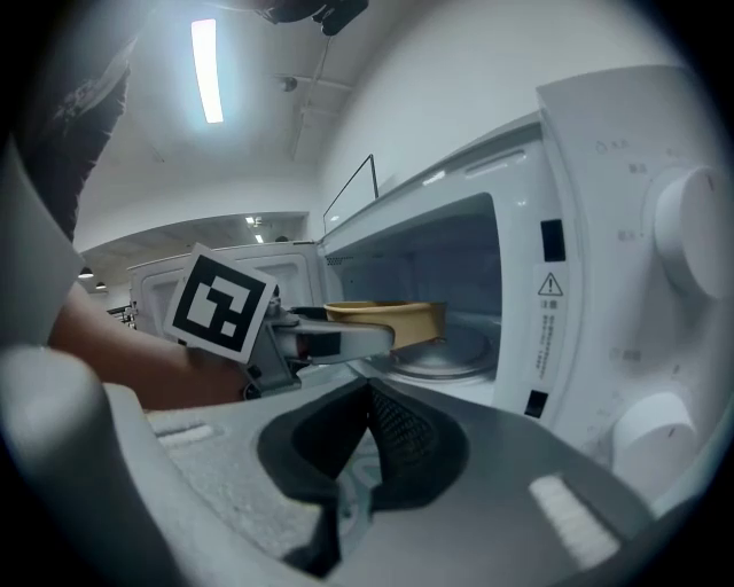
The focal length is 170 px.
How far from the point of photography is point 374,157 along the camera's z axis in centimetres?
124.2

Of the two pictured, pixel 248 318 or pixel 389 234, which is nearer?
pixel 248 318

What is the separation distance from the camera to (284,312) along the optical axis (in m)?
0.13

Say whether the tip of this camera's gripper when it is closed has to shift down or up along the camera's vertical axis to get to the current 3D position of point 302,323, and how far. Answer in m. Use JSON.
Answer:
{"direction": "up", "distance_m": 0.028}

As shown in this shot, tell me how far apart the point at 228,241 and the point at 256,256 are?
5218mm

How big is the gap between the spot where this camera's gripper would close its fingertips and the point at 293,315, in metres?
0.07

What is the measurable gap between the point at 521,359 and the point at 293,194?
336.3 cm

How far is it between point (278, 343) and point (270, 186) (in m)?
3.33

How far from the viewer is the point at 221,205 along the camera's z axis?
2.12 meters

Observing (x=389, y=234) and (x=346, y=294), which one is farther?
(x=346, y=294)

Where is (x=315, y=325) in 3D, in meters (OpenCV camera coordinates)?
(-0.041, 0.026, 0.133)

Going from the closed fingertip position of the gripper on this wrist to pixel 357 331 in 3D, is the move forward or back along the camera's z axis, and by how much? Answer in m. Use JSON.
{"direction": "forward", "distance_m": 0.033}

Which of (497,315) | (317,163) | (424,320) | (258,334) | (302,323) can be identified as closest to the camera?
(258,334)

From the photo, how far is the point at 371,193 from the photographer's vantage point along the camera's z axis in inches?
42.13

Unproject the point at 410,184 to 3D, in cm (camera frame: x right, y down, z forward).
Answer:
(3.6, -9.3, 13.2)

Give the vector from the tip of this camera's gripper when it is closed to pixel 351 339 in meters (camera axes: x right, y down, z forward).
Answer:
(-0.006, -0.015, 0.032)

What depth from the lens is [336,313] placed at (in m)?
0.18

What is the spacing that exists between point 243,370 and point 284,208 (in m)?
3.16

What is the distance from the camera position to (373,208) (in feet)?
0.59

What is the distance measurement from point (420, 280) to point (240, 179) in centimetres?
337.7

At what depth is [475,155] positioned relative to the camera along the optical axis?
8.5 cm

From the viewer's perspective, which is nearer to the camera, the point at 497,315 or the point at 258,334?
the point at 258,334

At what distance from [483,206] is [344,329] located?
5.68 inches

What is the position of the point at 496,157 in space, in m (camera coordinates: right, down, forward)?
(0.078, -0.083, 0.075)

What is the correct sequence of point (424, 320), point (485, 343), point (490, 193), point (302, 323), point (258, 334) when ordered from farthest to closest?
point (485, 343), point (424, 320), point (302, 323), point (258, 334), point (490, 193)

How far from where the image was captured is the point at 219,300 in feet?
0.31

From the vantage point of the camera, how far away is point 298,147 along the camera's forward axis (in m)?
2.22
